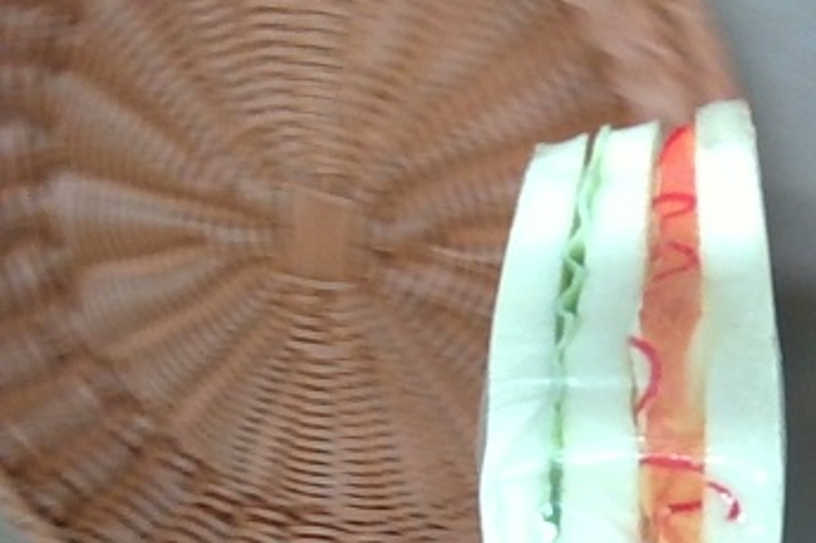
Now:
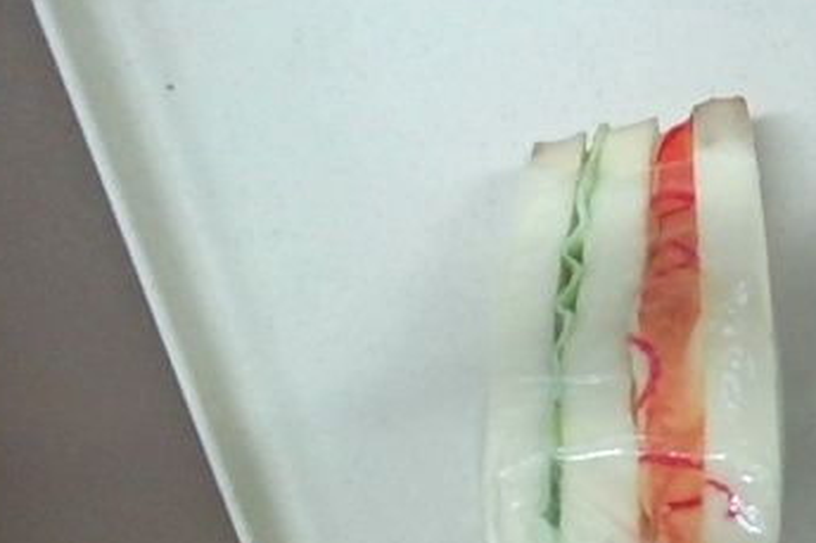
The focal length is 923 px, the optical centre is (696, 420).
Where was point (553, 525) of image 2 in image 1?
moved
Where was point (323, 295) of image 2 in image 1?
out of view
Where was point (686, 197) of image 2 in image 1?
moved
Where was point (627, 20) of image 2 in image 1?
out of view
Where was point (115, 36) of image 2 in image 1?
out of view
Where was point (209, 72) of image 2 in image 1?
out of view
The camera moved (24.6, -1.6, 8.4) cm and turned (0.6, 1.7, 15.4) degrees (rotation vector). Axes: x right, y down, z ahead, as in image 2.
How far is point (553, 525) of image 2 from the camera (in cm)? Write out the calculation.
Same point in image 1: it moved, so can't triangulate
Estimated depth ≈ 13.8 cm
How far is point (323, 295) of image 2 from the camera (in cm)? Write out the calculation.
Same point in image 1: out of view, so can't triangulate
Estimated depth ≈ 22.2 cm
